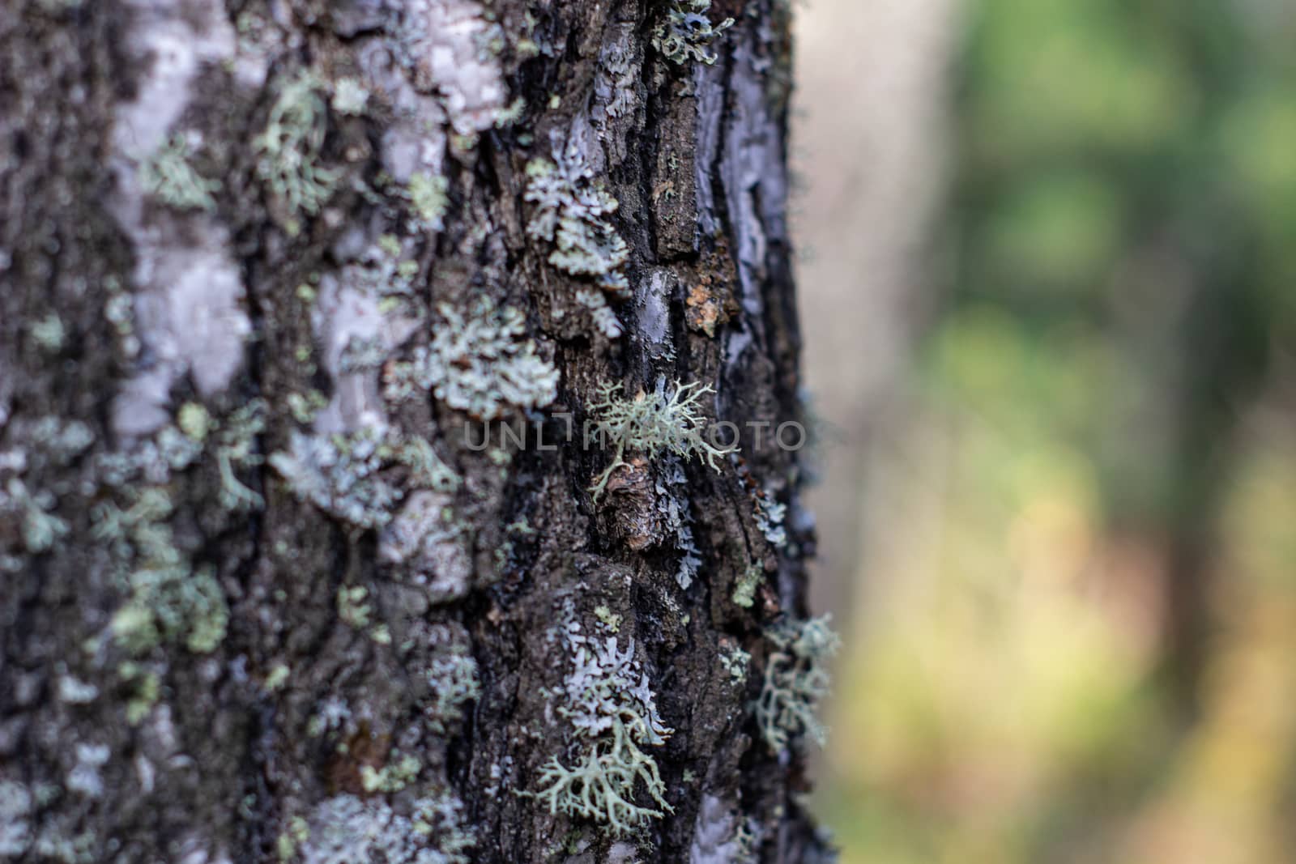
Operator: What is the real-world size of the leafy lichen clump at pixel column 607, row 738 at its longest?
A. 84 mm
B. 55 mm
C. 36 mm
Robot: B
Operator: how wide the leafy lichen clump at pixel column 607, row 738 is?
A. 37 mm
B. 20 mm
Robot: A
